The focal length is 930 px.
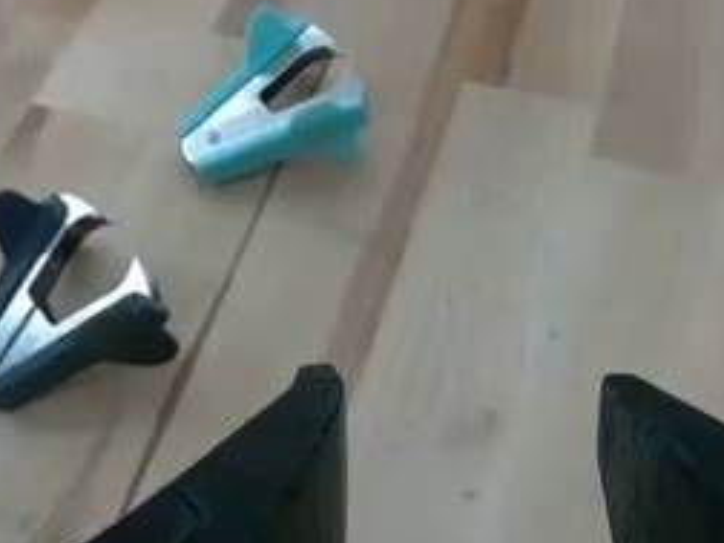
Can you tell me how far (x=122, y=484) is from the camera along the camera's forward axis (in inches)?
9.13

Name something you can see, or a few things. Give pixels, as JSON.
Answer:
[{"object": "black staple remover", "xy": [53, 300]}]

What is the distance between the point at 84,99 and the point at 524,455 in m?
0.18

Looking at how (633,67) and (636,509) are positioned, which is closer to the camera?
(636,509)

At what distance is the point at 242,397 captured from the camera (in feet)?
0.79

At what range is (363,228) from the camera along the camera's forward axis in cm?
26.7

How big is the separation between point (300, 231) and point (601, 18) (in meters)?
0.13

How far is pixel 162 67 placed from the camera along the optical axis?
11.93 inches

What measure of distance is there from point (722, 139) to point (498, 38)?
3.07 inches

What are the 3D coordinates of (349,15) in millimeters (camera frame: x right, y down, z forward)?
(-4, -86, 310)

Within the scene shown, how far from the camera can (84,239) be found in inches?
10.61

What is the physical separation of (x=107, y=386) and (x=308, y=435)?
0.558 ft

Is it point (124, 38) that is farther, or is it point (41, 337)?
point (124, 38)

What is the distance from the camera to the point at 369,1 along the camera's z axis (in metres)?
0.31

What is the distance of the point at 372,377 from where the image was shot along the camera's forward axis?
0.797 ft

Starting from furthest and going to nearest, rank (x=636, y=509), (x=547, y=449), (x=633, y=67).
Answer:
(x=633, y=67) > (x=547, y=449) > (x=636, y=509)

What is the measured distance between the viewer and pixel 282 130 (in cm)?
26.4

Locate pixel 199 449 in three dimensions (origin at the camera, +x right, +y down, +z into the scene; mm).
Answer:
(-41, 45, 236)
